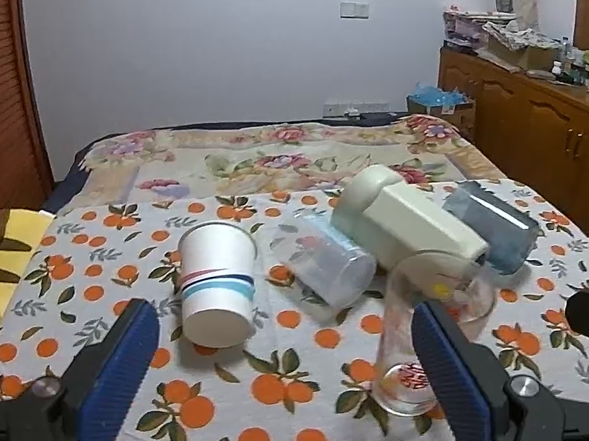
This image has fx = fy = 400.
what depth is the white paper cup @ <217, 276> at
Use metres. A rough figure will do.
0.29 meters.
How wide should I open the fingers to get around the white paper cup @ <217, 276>? Use metres. A rough figure will do.
0.06 meters.
